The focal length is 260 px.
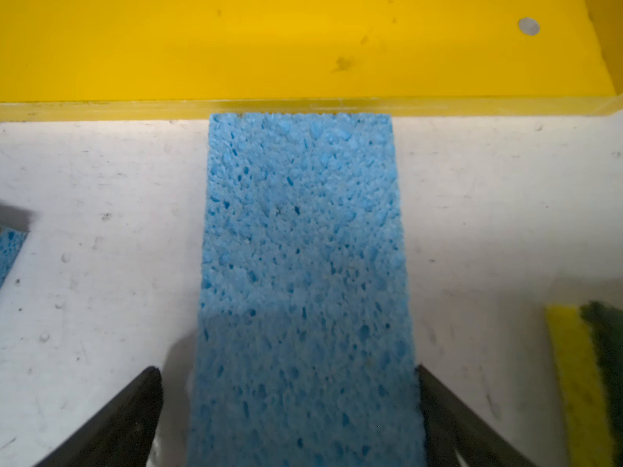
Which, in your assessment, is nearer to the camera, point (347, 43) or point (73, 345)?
point (73, 345)

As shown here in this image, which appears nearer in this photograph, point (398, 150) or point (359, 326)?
point (359, 326)

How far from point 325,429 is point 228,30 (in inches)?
5.99

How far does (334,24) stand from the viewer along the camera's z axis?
120 millimetres

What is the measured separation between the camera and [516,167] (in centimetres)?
12.7

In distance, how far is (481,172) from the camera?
12.5 centimetres

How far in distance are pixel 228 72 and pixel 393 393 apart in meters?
0.132

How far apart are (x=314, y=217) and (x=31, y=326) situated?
0.383 ft

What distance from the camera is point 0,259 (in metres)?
0.091

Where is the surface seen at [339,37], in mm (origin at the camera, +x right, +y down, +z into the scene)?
(12, -83, 119)

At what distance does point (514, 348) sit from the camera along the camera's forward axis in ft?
0.361

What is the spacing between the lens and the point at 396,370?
0.090 meters

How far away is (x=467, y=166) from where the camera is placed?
0.409 feet

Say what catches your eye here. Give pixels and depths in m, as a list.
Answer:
- light blue sponge (303, 242): 0.097 m
- shelf (238, 53): 0.113 m
- worktop (96, 182): 0.106 m

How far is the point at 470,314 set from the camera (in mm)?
111

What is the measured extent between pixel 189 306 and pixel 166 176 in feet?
0.176

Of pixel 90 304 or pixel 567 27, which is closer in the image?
pixel 90 304

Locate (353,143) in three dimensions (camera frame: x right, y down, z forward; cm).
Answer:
(1.6, -3.4, 10.7)
